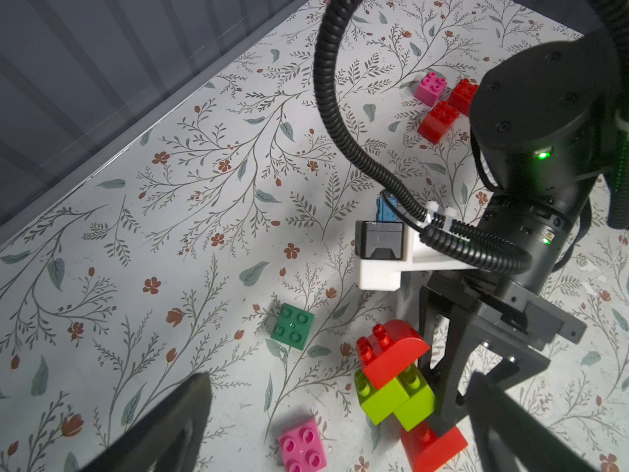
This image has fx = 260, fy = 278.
Q1. Tell me how far it is between the spot at pixel (384, 426) and the pink brick located at (302, 447). Give it in mm. Return JSON.
A1. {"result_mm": 75}

Q2. Distance, the red arched brick located at (395, 355) to the dark green brick located at (293, 325)? Give it in mm. Return JSON.
A2. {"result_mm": 99}

Q3. How much more distant from the viewpoint is the spot at pixel (324, 142) than the red arched brick located at (395, 355)? Give it in mm. Return JSON.
A3. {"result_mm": 160}

Q4. Does the dark green brick located at (293, 325) fall at a range of less than 400 mm from the camera? Return JSON.
A4. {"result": true}

Q5. So how much further back is the spot at pixel (96, 268) than the pink brick located at (302, 447), then? Give it in mm. Return JSON.
A5. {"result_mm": 72}

Q6. Which of the spot at pixel (384, 426) or the spot at pixel (100, 104) is the shorter distance from the camera? Return JSON.
A6. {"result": "spot at pixel (384, 426)"}

